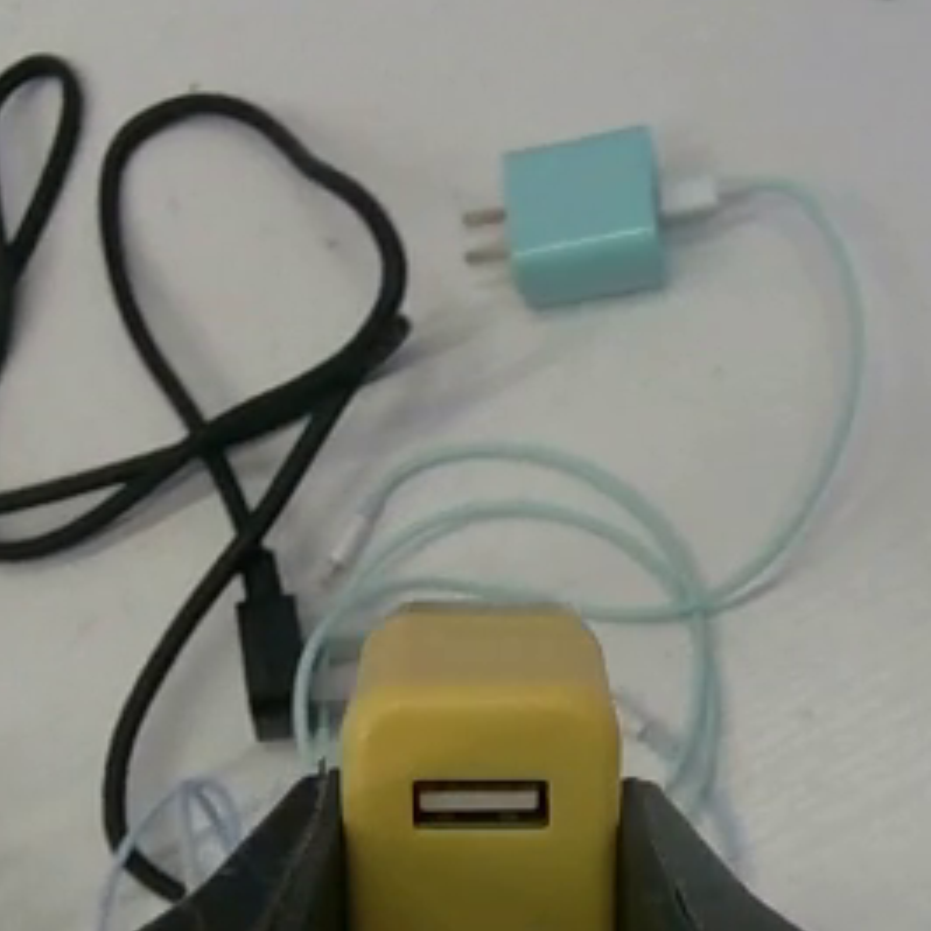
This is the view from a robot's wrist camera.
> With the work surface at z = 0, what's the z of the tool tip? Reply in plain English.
The drop is 218 millimeters.
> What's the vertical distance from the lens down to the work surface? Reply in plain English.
The camera is at 363 millimeters.
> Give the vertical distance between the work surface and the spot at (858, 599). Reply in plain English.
Its height is 0 millimeters.
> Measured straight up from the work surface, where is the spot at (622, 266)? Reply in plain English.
It's 16 millimeters up.
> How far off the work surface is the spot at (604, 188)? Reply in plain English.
It's 28 millimeters up.
